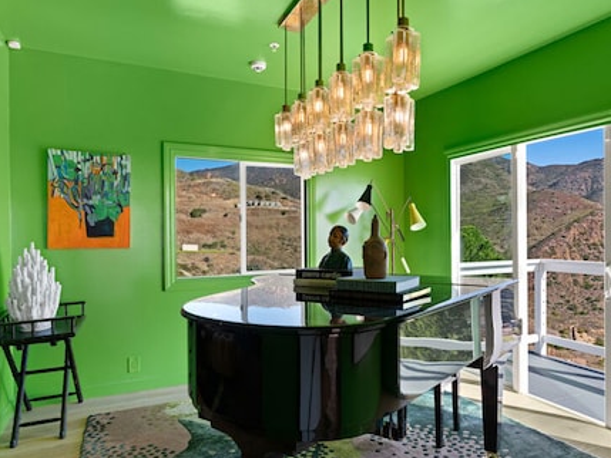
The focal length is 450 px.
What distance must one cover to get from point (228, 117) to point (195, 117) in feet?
0.94

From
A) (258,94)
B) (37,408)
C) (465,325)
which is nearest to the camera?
(465,325)

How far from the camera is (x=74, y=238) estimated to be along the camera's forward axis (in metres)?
3.71

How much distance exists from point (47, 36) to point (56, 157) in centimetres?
84

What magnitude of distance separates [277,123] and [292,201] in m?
1.63

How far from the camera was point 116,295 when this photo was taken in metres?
3.80

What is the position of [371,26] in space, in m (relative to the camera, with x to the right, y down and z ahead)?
(0.45, -1.35, 3.00)

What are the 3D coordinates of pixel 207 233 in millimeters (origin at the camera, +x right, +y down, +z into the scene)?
(-856, 50, 4149)

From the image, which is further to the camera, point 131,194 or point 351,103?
point 131,194

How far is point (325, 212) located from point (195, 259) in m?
1.32

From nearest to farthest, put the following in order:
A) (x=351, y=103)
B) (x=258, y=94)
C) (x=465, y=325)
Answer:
(x=465, y=325)
(x=351, y=103)
(x=258, y=94)

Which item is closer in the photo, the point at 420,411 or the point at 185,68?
the point at 420,411

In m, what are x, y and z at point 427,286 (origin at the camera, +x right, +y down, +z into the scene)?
(0.63, 0.30, 2.22)

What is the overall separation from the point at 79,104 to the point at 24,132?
429 mm

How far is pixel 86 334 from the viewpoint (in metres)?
3.71

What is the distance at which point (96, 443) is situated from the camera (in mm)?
2911

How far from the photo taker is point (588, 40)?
2.83 metres

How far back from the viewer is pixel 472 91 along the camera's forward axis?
3.86m

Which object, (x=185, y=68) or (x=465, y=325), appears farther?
(x=185, y=68)

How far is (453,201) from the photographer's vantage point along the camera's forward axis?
4192 mm

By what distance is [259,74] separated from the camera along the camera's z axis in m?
4.07

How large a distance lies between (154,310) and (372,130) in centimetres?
250

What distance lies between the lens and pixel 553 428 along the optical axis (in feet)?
9.02
